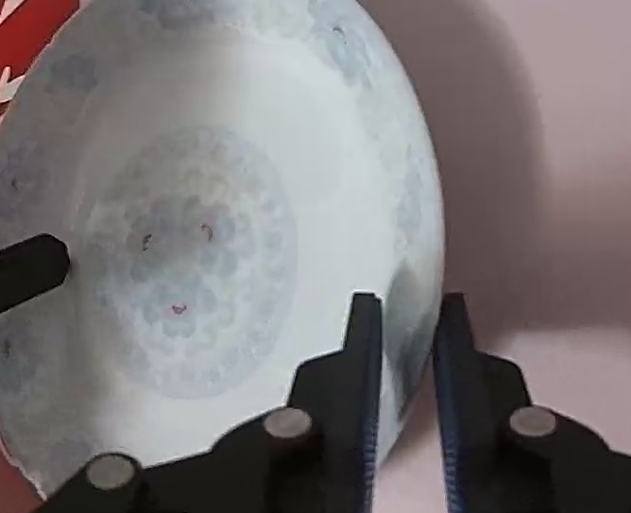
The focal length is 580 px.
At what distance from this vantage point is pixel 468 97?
143 millimetres

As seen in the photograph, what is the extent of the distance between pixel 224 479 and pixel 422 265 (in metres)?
0.06

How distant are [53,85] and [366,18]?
0.13 m

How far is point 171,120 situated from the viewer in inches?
7.05

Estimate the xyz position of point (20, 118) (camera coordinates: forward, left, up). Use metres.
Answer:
(0.192, 0.112, 0.046)

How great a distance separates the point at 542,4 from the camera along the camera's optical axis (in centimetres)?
13.5

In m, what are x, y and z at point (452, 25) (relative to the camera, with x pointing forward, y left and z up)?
(0.147, -0.037, 0.063)

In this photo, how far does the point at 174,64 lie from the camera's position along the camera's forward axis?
0.18 metres

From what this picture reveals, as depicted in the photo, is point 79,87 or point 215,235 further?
point 79,87

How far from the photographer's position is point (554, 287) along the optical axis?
0.13 metres

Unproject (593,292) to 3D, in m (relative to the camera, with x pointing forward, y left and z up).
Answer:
(0.124, -0.064, -0.010)

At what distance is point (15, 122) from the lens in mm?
192

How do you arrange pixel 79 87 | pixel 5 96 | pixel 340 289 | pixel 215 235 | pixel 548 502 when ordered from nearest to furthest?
1. pixel 548 502
2. pixel 340 289
3. pixel 215 235
4. pixel 79 87
5. pixel 5 96

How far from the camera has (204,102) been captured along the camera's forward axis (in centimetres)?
17.3

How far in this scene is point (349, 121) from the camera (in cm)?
14.5

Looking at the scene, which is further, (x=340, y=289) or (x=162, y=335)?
(x=162, y=335)

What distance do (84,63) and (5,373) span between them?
4.44 inches

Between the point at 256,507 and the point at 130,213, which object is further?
the point at 130,213

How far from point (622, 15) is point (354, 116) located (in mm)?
76

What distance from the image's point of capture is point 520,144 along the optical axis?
136 millimetres

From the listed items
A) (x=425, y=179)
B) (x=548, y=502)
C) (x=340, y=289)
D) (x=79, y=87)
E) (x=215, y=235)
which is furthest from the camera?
(x=79, y=87)

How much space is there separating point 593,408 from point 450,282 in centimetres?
4.7

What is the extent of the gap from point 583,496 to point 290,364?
0.10 m
